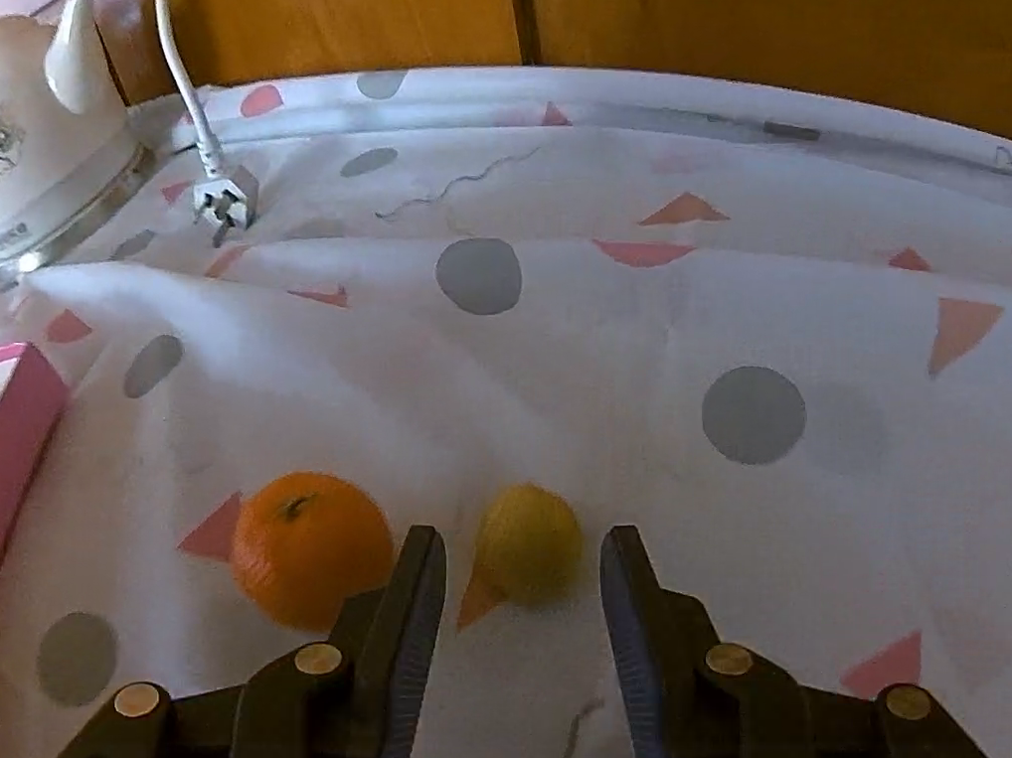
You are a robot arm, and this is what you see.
quick depth q: does the white floral electric kettle at x=24, y=136 need to go farther from the cam or closer to the cam to get to the orange at x=311, y=544?
closer
Direction in the image for moving the small yellow fruit at x=526, y=544 to the white floral electric kettle at x=24, y=136? Answer up or down.
up
In this photo, which way must the white floral electric kettle at x=24, y=136 travel vertically to reach the orange at x=311, y=544: up or down?
down
To get the white floral electric kettle at x=24, y=136 over to the small yellow fruit at x=526, y=544, would it have to go right or left in the image?
right
To reach the orange at x=311, y=544, does the white floral electric kettle at x=24, y=136 need to go left or right, judging by the image?
right
